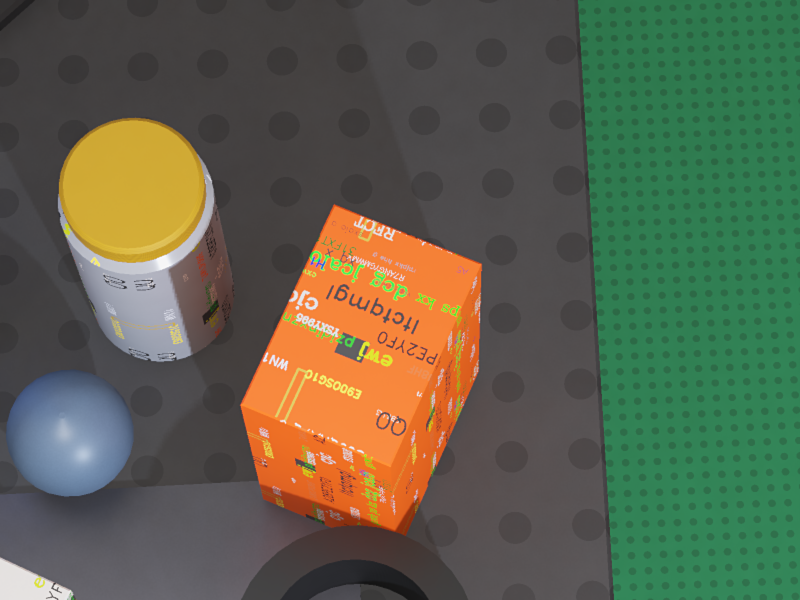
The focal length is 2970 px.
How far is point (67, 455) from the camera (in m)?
1.302
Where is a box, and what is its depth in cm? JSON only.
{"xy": [364, 375], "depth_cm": 120.4}
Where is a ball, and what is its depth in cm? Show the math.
Pixel: (69, 433)
Opposite edges: (70, 370), (70, 495)
Apparent span = 495 - 370 = 125 px
Physical span ≈ 5.5 cm
Depth = focal length × physical span / apparent span = 2970 × 5.5 / 125 = 130.7 cm
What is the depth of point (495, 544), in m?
1.342
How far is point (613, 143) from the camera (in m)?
2.298
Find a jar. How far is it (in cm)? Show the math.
Pixel: (146, 238)
Opposite edges: (73, 256), (220, 223)
Apparent span = √((220 - 73)² + (256 - 223)²) = 151 px
Physical span ≈ 6.5 cm
Depth = focal length × physical span / apparent span = 2970 × 6.5 / 151 = 127.8 cm
